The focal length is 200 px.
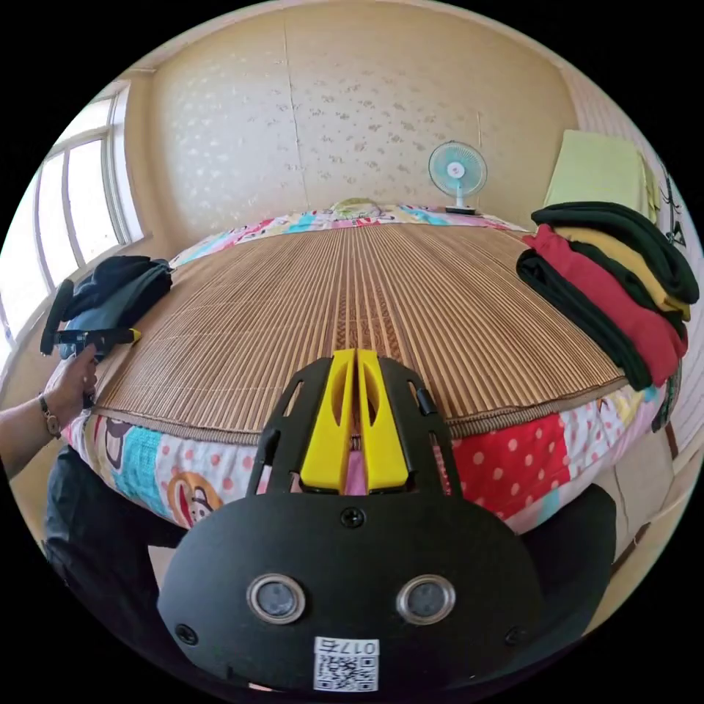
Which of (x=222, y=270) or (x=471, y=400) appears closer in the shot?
(x=471, y=400)

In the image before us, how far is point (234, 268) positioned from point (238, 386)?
0.46 meters

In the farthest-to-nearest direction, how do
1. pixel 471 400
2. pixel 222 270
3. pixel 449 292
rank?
pixel 222 270
pixel 449 292
pixel 471 400

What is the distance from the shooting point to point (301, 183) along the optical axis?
42.62 inches

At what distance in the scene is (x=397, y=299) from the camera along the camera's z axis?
10.13 inches

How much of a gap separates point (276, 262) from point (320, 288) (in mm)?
235

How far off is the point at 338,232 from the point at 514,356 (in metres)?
0.67

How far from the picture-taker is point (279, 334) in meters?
0.23

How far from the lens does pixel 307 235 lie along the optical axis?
657mm

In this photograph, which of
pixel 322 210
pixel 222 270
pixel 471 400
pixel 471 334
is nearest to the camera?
pixel 471 400

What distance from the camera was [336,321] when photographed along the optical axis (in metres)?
0.23

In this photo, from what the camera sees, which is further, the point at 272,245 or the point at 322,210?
the point at 322,210

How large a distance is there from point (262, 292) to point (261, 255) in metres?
0.30

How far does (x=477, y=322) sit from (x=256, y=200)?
168.3 centimetres

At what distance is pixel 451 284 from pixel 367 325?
0.558ft

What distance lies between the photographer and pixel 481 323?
0.21 metres

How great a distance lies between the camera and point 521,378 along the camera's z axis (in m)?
0.14

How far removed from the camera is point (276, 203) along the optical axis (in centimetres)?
117.1

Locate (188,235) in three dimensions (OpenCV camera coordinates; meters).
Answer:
(-1.406, -1.078, 1.233)

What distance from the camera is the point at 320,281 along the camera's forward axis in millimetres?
324

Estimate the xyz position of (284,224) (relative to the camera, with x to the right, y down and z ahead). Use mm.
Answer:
(-374, -756, 967)

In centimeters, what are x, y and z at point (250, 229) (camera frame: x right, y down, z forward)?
(-65.4, -85.0, 108.1)

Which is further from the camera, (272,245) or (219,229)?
(219,229)
